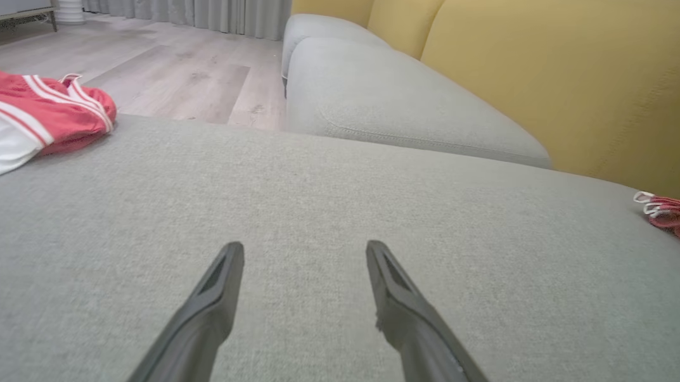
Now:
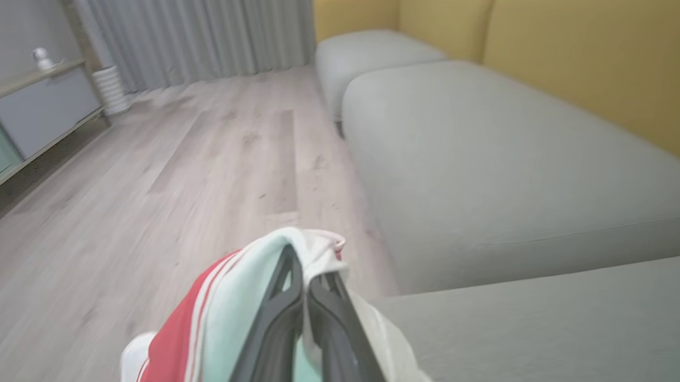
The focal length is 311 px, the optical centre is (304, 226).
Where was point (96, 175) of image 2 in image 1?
[24, 64]
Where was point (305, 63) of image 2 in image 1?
[277, 38]
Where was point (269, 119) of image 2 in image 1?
[224, 68]
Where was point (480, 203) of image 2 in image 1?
[355, 105]
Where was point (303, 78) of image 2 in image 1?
[270, 48]
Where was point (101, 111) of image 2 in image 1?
[50, 12]
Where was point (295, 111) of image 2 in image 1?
[251, 69]
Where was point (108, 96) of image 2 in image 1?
[63, 2]
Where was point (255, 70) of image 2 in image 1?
[227, 30]
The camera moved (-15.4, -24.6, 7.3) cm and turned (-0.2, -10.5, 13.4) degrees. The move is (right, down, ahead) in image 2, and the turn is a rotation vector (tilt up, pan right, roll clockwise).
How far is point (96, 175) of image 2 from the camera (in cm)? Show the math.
Match in image 1: (24, 64)
Lens distortion: too large to triangulate
Estimated depth ≈ 175.5 cm
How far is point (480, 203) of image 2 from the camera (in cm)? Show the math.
Match in image 1: (355, 105)
Lens distortion: small
Without the rotation = (355, 105) rotated by (0.2, 10.5, -13.4) degrees = (384, 83)
Shift in y = 83 − 203 = -120 px
Pixels from centre = 83 − 226 = -143 px
Depth = (focal length × move down − pixels from centre × move ahead) / shift = (311 × (-24.6) − (-143) × 7.3) / (-120) = (-7650.6 − (-1043.9)) / (-120) = -6606.7 / (-120) = 55.1 cm
